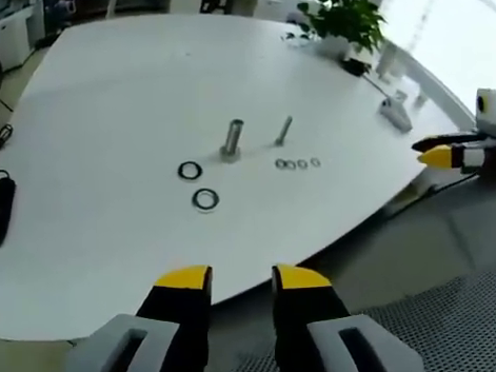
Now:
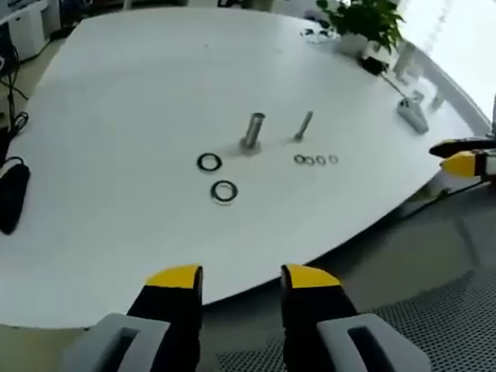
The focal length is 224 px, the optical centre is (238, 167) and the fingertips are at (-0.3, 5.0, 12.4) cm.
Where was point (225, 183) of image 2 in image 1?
[206, 190]
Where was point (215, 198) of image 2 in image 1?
[196, 206]
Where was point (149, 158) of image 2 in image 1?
[130, 169]
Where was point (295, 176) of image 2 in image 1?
[276, 181]
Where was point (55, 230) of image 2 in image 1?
[42, 242]
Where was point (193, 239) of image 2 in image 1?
[176, 248]
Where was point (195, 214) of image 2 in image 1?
[177, 223]
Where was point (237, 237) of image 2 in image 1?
[220, 244]
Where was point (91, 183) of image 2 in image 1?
[75, 195]
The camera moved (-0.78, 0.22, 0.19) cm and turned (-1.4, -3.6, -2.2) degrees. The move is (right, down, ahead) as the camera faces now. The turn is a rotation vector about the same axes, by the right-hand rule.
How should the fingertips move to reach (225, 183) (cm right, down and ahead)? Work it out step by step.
Match in image 1: (206, 190)
Lens distortion: small
Without the rotation = (206, 190) rotated by (1.4, 3.6, 2.2) degrees = (220, 183)
Parallax in x = 220 - 225 = -5 px, too small to triangulate
Estimated depth ~ 29.9 cm
Right of the camera ~ -1.8 cm
Down from the camera ~ 2.0 cm
Offset = (right, down, depth) - fingertips = (-1.8, 2.0, 29.9) - (-0.3, 5.0, 12.4) = (-1.5, -3.0, 17.5) cm
Is that point where the fingertips would close? no
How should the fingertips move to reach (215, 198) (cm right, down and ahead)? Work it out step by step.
Match in image 1: (196, 206)
Lens distortion: small
Without the rotation = (196, 206) rotated by (1.4, 3.6, 2.2) degrees = (209, 199)
Parallax in x = 209 - 215 = -6 px, too small to triangulate
Estimated depth ~ 28.2 cm
Right of the camera = (x - centre x) * depth / focal length = (215 - 238) * 28.2 / 224 = -2.9 cm
Down from the camera = (y - centre y) * depth / focal length = (198 - 167) * 28.2 / 224 = 3.9 cm
Offset = (right, down, depth) - fingertips = (-2.9, 3.9, 28.2) - (-0.3, 5.0, 12.4) = (-2.6, -1.1, 15.8) cm
Is that point where the fingertips would close? no
